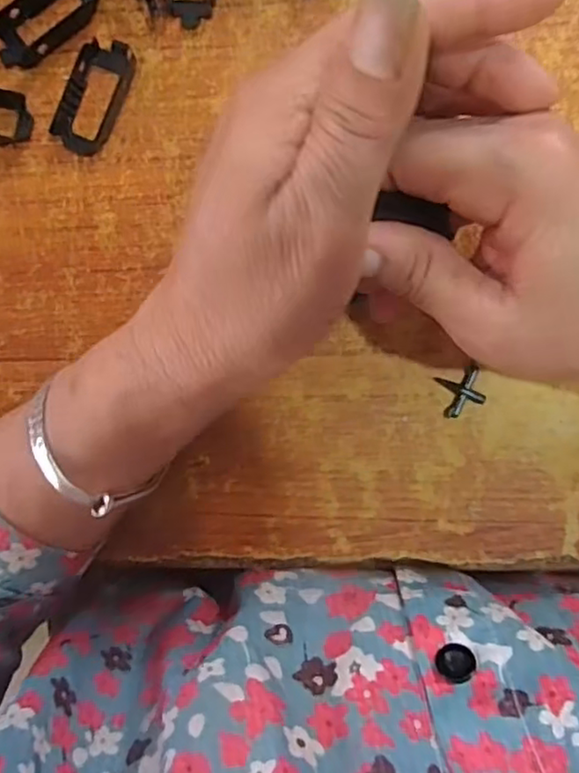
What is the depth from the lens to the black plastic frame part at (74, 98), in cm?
27.5
